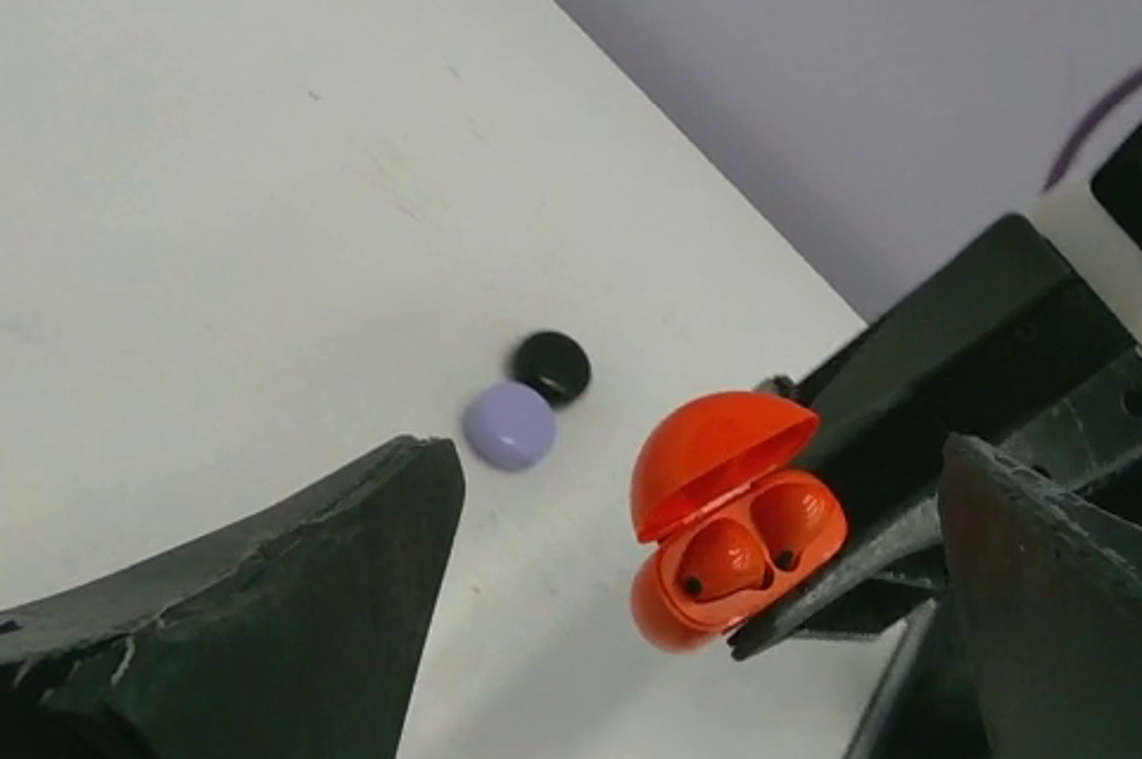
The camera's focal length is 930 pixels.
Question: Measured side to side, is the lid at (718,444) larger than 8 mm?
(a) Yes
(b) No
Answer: (a)

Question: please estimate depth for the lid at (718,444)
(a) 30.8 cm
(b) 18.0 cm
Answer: (b)

